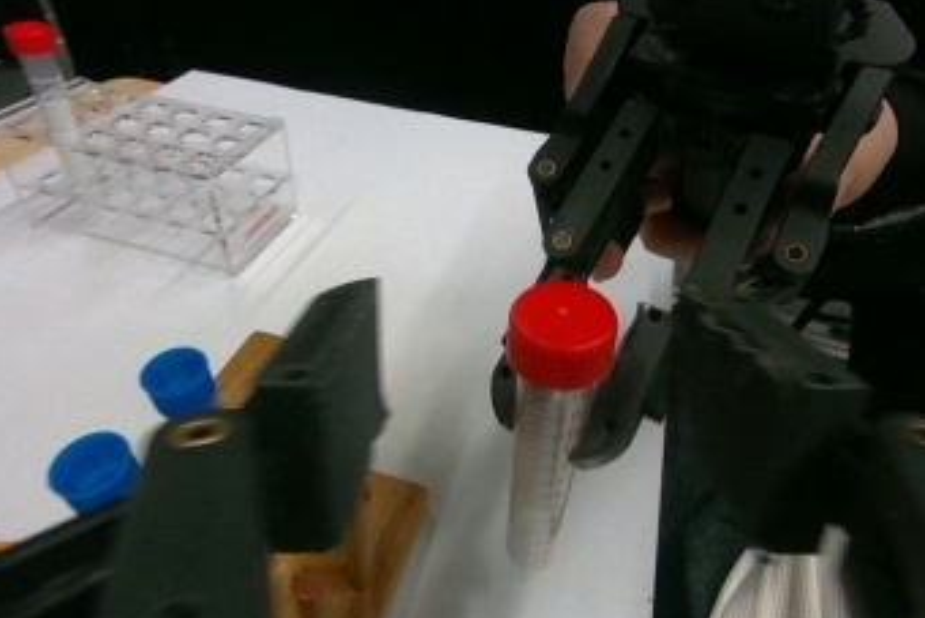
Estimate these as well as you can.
Set the gripper width for the red cap @ 564,317: how wide is it? Tell me briefly. Something like 0.020 m.
